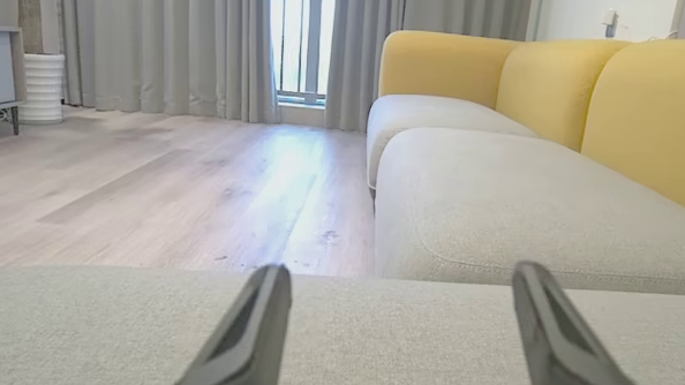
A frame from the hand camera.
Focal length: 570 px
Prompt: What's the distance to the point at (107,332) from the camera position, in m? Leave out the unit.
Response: 0.384

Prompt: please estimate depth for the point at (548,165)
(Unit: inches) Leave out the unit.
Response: 46.3

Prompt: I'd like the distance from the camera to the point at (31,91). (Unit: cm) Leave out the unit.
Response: 312.3

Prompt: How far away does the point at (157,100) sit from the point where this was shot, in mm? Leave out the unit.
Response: 3935

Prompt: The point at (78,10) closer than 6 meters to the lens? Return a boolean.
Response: true

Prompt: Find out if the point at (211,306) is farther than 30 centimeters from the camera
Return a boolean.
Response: true

